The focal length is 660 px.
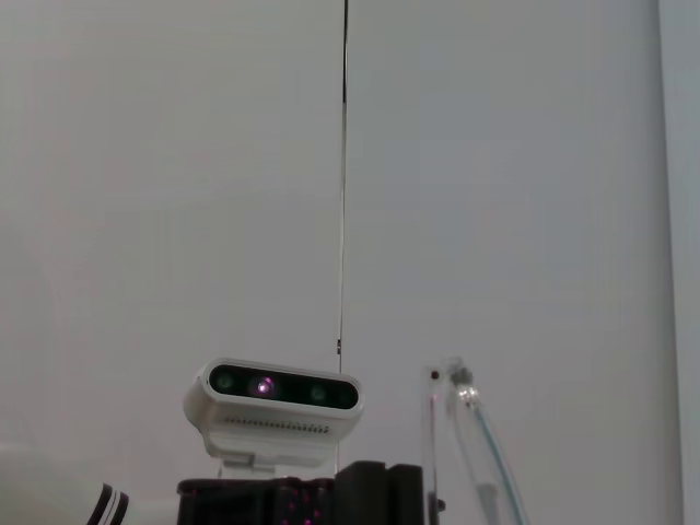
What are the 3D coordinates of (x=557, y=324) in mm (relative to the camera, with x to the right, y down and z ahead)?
(235, 71, 782)

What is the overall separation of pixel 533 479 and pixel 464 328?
19.0 cm

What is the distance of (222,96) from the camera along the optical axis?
0.770 metres

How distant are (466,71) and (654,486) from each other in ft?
1.726

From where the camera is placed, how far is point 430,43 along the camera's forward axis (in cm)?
77.0

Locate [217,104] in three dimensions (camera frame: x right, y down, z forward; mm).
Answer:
(-162, -185, 769)

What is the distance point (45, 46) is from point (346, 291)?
445mm

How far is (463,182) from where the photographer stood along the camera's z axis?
78.0 centimetres

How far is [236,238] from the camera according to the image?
30.12 inches

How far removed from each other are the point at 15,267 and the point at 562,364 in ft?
2.083

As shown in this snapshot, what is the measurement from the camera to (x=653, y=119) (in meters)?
0.778

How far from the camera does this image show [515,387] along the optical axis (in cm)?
77.6

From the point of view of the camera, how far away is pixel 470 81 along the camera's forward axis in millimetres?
774

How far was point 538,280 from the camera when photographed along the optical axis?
78.3 centimetres

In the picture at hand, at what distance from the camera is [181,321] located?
2.481 ft

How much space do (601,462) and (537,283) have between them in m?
0.217

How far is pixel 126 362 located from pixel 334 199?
0.299m

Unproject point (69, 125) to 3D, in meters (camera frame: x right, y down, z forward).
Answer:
(-0.329, -0.159, 0.764)
